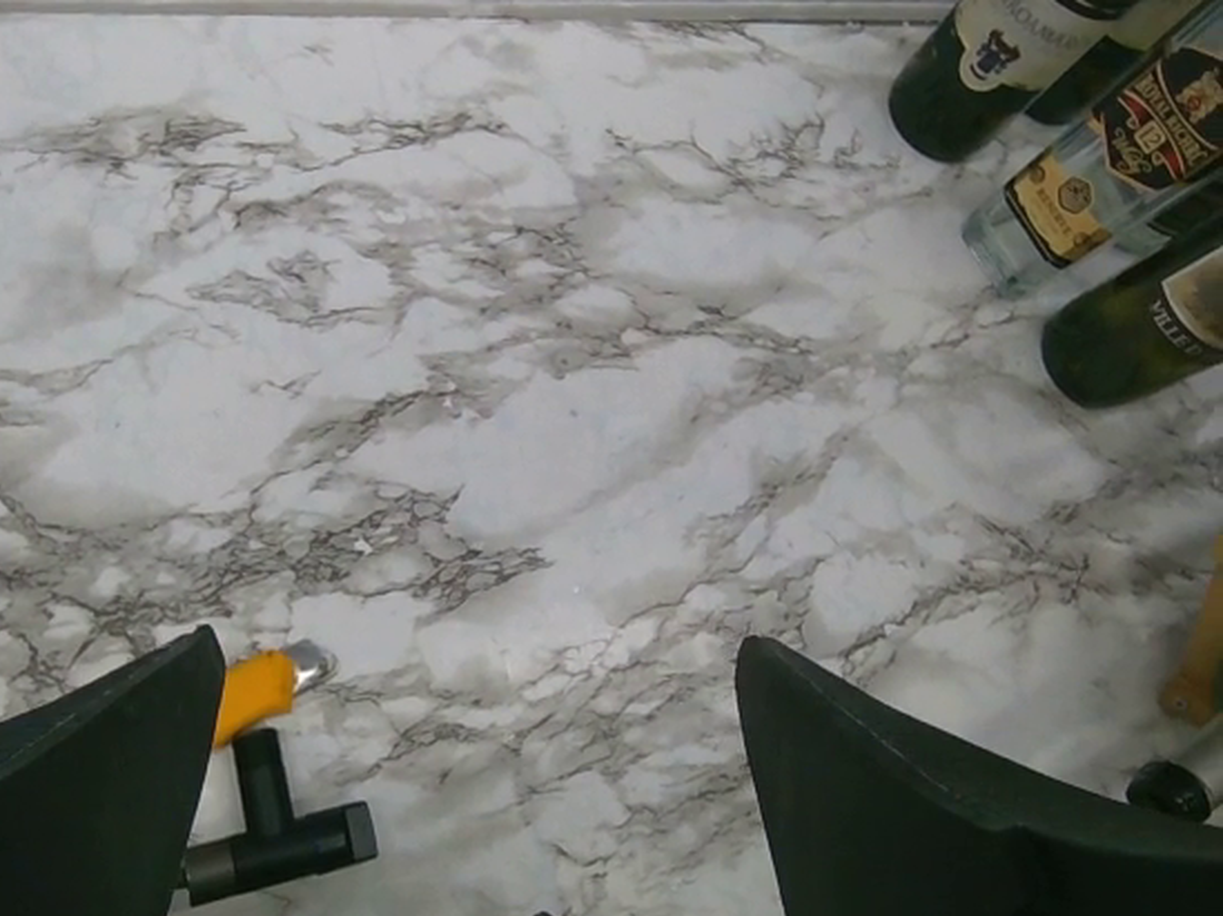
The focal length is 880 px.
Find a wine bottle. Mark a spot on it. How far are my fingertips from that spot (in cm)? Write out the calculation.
Where the fingertips would meet: at (477, 656), depth ≈ 14.9 cm
Wine bottle: at (1141, 333), depth ≈ 47.7 cm
Forward = object depth − fingertip depth = 47.7 − 14.9 = 32.8 cm
Right of the fingertips ≈ 35.2 cm
Down from the fingertips ≈ -13.6 cm
Straight-line distance = √(forward² + right² + down²) = √(32.8² + 35.2² + (-13.6)²) = 50.0 cm
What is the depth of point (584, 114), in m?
0.51
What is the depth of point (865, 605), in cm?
46.8
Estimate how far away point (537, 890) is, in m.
0.39
